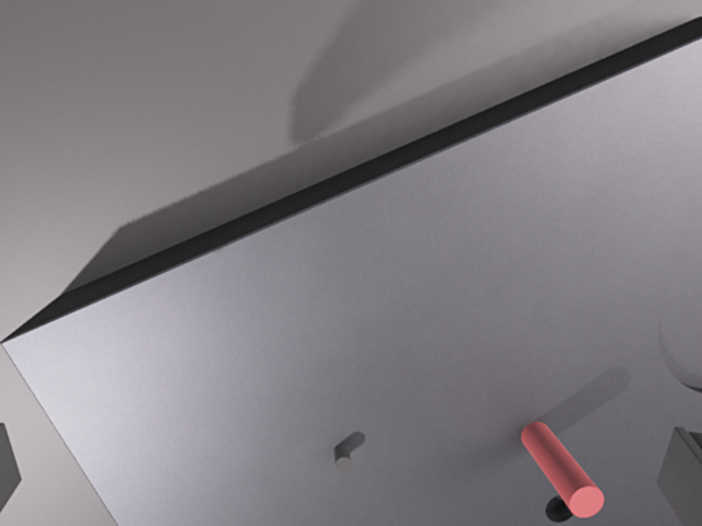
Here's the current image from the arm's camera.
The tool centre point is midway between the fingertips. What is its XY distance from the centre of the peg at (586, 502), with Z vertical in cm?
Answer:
approx. 6.2 centimetres
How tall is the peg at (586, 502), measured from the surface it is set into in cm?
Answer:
approx. 2.7 centimetres
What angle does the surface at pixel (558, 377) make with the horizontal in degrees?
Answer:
approx. 0 deg
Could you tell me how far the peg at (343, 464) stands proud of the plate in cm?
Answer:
approx. 0.6 centimetres
